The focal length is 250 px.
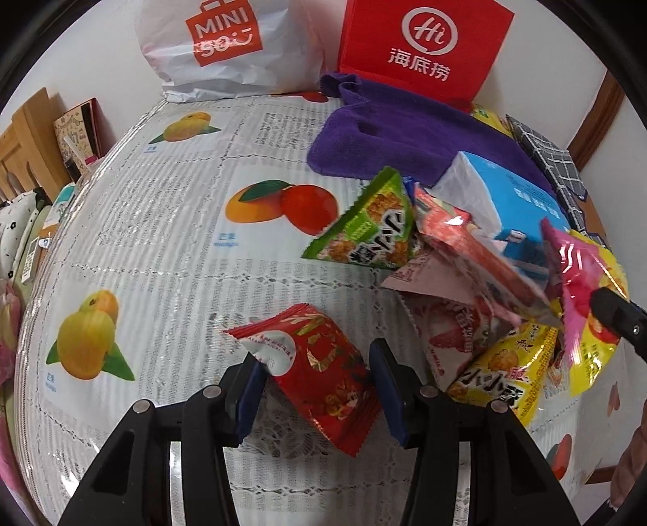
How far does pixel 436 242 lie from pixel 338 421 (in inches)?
3.69

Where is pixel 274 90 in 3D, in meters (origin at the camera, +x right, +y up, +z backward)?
(-0.064, 0.269, -0.272)

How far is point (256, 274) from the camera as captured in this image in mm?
145

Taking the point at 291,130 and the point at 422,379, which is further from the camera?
the point at 291,130

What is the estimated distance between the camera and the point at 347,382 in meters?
0.099

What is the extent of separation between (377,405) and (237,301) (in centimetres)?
9.3

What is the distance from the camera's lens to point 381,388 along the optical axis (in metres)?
0.092

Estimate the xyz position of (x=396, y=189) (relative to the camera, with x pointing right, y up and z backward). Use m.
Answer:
(0.039, 0.047, -0.116)

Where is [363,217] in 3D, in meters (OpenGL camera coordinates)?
(0.024, 0.034, -0.129)

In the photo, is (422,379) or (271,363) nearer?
(271,363)

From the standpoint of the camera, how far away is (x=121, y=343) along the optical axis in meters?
0.111

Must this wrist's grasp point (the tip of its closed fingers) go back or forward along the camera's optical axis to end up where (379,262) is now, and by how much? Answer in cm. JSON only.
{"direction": "forward", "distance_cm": 2.2}

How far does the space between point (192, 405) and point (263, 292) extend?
0.082 meters

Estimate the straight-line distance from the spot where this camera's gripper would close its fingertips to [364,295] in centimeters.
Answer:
4.2

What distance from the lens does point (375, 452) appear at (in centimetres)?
10.5

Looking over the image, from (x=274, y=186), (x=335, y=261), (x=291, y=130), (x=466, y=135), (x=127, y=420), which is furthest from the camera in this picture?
(x=466, y=135)

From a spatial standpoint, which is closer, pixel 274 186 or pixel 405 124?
pixel 274 186

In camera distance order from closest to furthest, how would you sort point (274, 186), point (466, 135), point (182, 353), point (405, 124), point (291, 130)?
point (182, 353), point (274, 186), point (291, 130), point (405, 124), point (466, 135)

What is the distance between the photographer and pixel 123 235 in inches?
5.69

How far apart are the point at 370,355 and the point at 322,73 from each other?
0.387m

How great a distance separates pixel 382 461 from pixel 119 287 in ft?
0.628

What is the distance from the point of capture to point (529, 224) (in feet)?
0.429

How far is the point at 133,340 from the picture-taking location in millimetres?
114

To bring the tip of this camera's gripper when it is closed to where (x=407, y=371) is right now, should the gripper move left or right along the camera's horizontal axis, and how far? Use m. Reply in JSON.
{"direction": "right", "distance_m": 0.035}

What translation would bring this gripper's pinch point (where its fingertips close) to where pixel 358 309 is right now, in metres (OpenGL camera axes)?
(0.023, 0.018, -0.014)

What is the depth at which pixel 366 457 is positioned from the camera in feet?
0.340

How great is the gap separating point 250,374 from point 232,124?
259 millimetres
